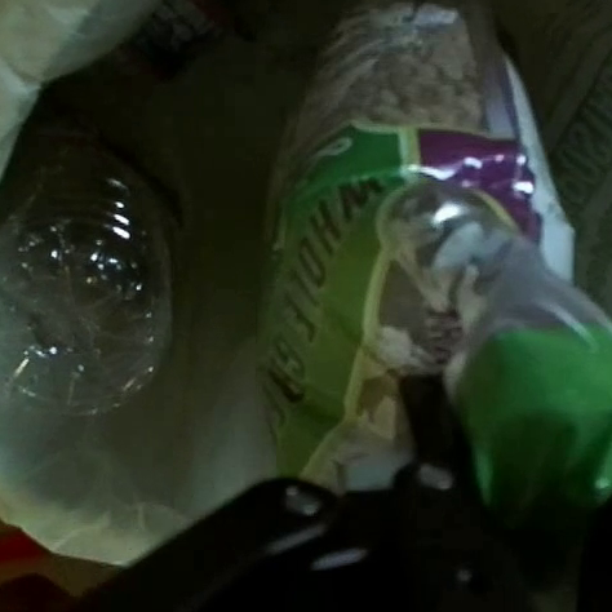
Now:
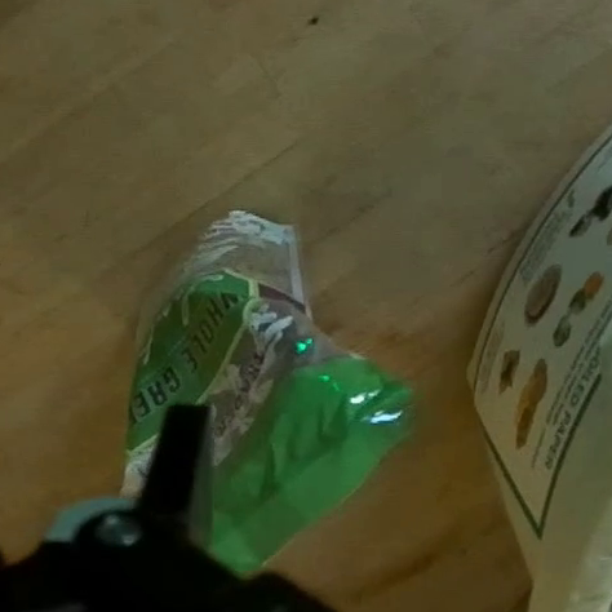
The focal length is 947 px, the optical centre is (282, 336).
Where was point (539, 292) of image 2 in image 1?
out of view
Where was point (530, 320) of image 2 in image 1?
out of view
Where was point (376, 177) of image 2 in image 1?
out of view
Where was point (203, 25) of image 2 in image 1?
out of view
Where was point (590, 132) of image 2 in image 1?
out of view
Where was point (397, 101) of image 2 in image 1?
out of view
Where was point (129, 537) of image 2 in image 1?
on the gripper
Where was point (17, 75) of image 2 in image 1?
out of view
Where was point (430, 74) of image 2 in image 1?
out of view
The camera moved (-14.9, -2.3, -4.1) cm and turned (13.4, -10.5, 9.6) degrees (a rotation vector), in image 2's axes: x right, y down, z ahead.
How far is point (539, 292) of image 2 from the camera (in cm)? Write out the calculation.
Match in image 1: out of view, so can't triangulate
Estimated depth ≈ 42.5 cm
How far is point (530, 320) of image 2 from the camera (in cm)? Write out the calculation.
Match in image 1: out of view, so can't triangulate
Estimated depth ≈ 42.4 cm
